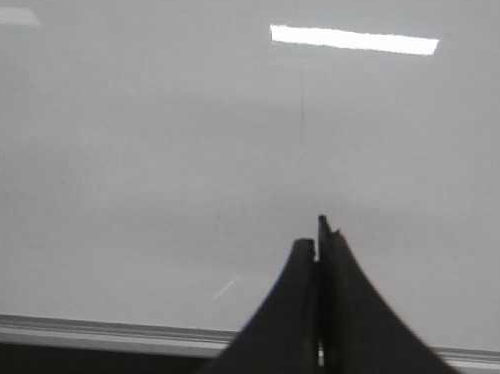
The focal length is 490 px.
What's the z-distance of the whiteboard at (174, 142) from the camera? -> 30.4 cm
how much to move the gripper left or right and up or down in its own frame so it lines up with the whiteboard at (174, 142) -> 9.0 cm left, 3.7 cm down
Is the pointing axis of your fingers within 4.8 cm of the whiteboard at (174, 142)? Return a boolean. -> False
